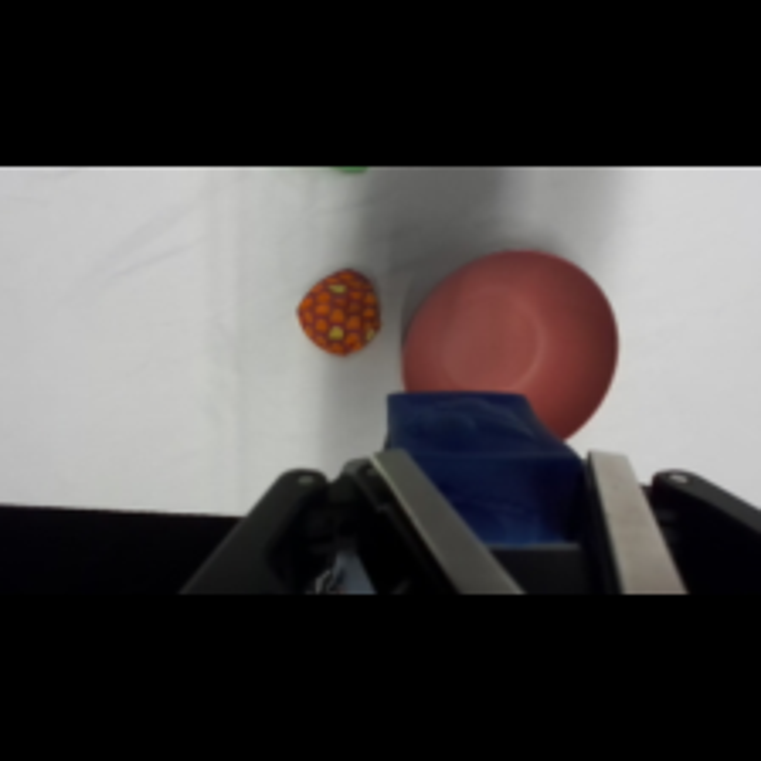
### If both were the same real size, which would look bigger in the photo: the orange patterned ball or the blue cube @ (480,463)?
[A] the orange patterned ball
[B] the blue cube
[B] the blue cube

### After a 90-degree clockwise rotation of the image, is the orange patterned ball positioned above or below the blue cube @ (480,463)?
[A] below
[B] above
[B] above

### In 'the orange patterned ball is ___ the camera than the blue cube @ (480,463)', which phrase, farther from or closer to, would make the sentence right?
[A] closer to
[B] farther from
[B] farther from

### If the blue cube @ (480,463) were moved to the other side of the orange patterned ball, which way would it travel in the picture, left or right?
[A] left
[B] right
[A] left

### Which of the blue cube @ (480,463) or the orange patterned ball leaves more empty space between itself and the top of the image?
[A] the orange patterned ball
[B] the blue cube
[B] the blue cube

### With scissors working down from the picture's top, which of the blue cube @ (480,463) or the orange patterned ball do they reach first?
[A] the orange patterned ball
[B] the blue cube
[A] the orange patterned ball

